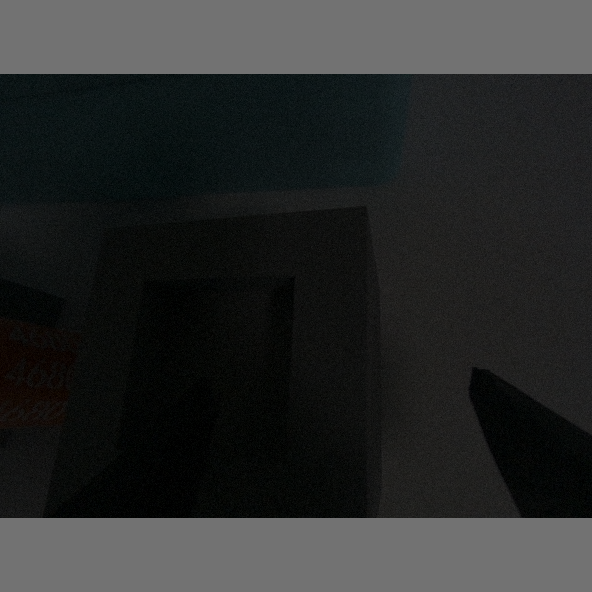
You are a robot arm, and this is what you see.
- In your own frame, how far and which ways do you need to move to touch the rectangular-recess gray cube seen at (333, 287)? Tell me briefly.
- Estimate: 0.2 centimeters to the right, 2.3 centimeters up and 1.3 centimeters forward.
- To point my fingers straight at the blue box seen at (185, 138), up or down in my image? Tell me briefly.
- Nudge it up.
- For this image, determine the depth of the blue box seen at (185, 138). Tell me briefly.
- Estimated at 16.5 centimeters.
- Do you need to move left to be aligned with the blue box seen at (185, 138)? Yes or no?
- Yes.
